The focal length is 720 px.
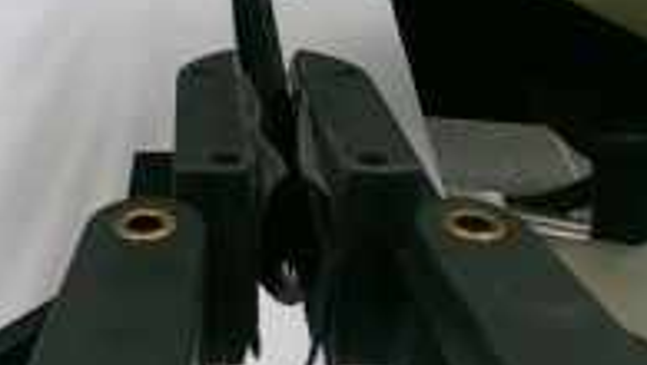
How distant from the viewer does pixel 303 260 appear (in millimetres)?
98

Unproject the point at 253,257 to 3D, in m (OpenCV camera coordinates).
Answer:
(-0.009, 0.009, 0.088)

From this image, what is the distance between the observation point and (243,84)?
0.114 meters

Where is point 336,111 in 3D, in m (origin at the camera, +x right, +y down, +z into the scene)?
(0.001, -0.010, 0.099)

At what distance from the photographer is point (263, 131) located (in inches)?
4.52

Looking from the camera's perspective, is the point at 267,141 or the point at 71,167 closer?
the point at 267,141

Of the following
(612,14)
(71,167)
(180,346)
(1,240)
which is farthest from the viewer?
(612,14)

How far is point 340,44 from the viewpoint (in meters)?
0.469

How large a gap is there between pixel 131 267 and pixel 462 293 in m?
0.031

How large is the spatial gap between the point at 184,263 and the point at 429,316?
2.6 cm

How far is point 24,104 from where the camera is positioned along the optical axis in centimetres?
34.1

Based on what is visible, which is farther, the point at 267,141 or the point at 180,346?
the point at 267,141

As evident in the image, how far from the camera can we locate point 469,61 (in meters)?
1.036

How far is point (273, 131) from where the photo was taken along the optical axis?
0.115 meters

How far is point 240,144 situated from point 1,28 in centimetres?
36.7

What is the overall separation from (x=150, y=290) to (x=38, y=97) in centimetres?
31.3

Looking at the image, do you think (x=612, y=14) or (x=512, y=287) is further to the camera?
(x=612, y=14)

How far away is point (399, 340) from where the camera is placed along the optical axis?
3.50 inches

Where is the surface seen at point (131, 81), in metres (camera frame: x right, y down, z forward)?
(-0.105, -0.055, 0.380)

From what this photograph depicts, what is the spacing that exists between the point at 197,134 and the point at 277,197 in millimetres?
15

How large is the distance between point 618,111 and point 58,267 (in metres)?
0.315

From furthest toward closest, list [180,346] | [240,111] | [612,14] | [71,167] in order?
[612,14] → [71,167] → [240,111] → [180,346]

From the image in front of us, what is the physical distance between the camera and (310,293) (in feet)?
0.320
